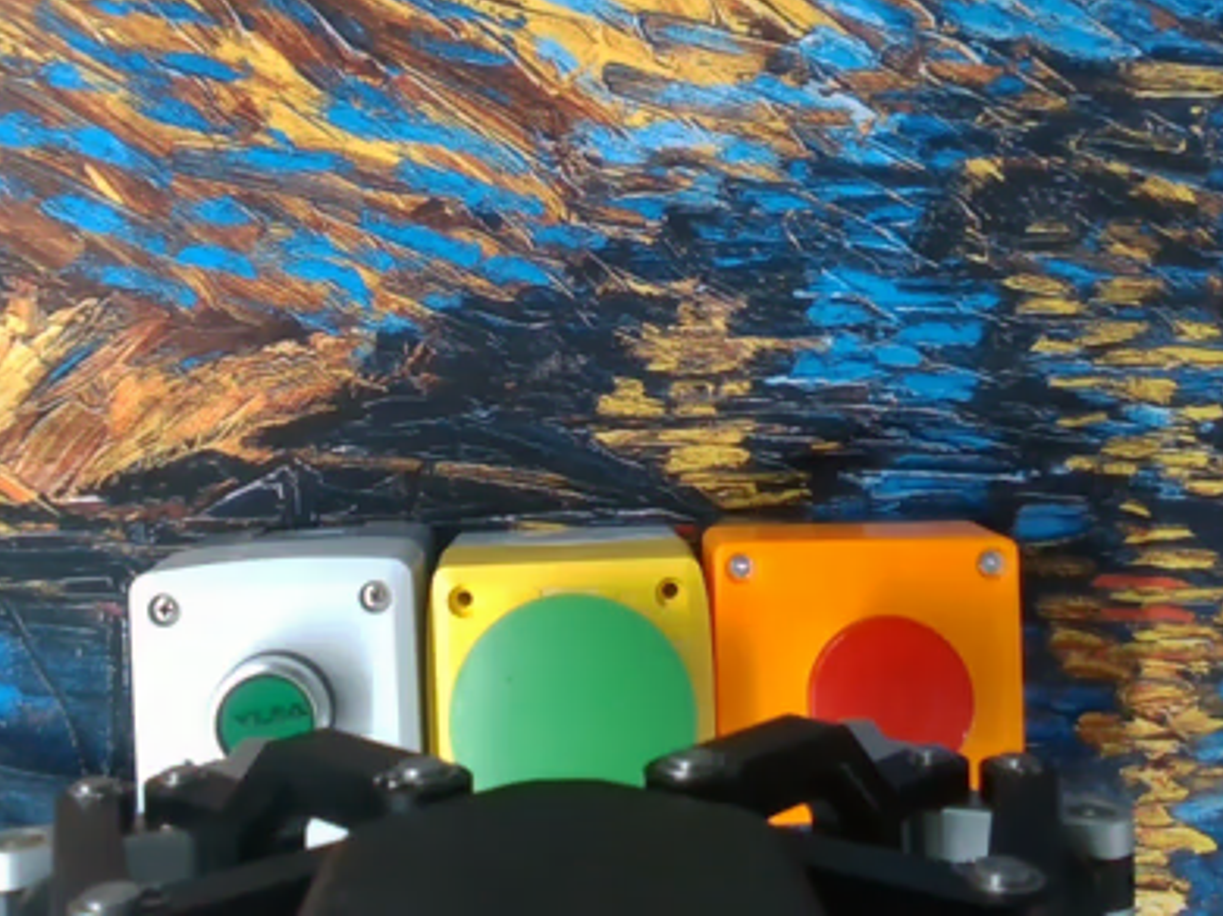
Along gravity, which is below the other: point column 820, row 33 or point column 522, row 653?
point column 820, row 33

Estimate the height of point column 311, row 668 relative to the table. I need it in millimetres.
76

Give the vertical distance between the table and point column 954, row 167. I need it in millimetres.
0

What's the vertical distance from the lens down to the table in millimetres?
423

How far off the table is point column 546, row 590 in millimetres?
65

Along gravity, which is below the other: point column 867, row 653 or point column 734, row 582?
point column 734, row 582

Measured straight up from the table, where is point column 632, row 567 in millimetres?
63

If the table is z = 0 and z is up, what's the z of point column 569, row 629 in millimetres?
81

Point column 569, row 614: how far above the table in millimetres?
80

